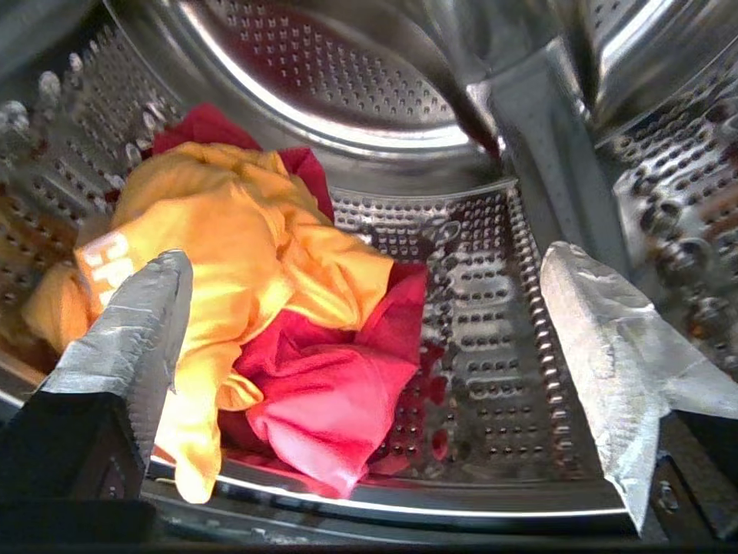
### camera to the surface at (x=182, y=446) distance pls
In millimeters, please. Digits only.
246

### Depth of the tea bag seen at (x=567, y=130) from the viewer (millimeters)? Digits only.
No tea bag in this image

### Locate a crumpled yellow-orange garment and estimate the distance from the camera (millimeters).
(x=233, y=254), 276 millimetres

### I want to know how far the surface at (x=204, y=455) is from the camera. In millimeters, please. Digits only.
251

